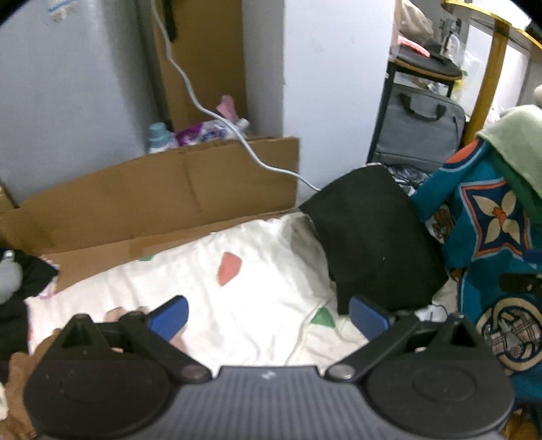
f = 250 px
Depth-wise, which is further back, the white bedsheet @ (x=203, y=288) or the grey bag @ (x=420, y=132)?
the grey bag
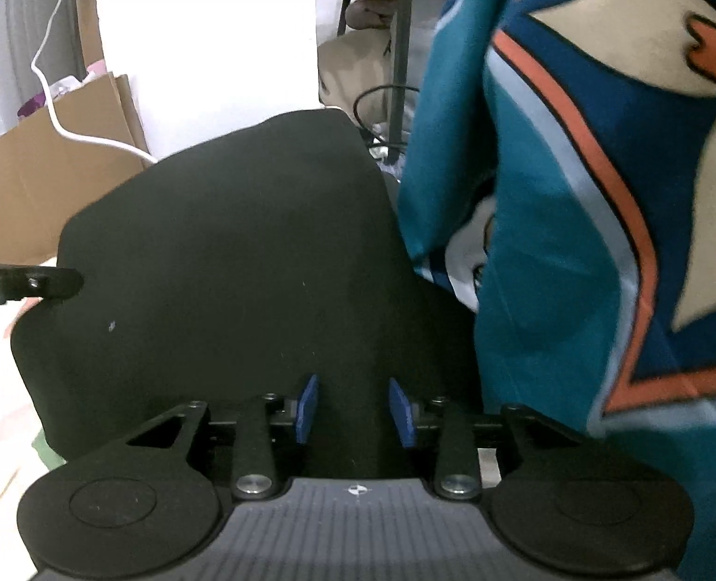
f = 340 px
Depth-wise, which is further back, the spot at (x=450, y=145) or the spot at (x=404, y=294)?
the spot at (x=404, y=294)
